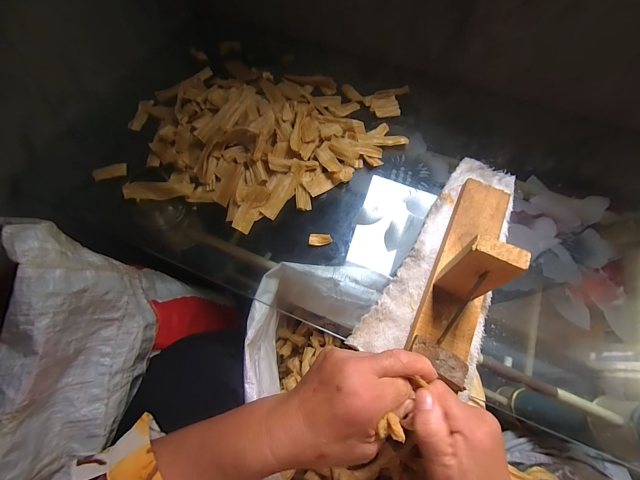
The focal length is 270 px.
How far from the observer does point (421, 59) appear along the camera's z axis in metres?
0.470

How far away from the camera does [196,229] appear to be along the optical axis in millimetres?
479

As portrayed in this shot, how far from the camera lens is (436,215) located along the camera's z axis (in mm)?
377

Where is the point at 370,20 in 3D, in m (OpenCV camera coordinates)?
(0.084, -0.370, 0.460)

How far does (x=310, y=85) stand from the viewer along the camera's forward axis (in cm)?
48.3

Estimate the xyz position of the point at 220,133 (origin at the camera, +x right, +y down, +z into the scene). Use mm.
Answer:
(-142, -153, 393)

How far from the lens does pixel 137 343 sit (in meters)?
0.312

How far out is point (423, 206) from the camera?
1.267ft

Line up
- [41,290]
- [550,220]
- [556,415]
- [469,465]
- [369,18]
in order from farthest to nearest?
[556,415] → [369,18] → [550,220] → [41,290] → [469,465]

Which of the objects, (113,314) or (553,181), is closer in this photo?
(113,314)

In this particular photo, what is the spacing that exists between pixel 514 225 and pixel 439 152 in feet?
0.501

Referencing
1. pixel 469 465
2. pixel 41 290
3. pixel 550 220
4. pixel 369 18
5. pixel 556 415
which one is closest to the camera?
pixel 469 465

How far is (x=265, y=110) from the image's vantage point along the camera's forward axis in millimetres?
417

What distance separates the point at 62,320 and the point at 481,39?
0.649 meters

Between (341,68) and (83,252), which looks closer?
(83,252)

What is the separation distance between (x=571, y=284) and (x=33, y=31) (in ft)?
2.582

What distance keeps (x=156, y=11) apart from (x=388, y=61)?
1.462ft

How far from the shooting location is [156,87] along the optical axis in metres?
0.557

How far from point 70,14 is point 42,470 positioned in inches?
23.06

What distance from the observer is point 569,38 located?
0.394m

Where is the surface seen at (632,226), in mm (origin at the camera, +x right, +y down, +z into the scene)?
(539, -23, 472)

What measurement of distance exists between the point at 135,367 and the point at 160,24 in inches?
23.97

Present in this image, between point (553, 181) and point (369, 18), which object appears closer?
point (553, 181)
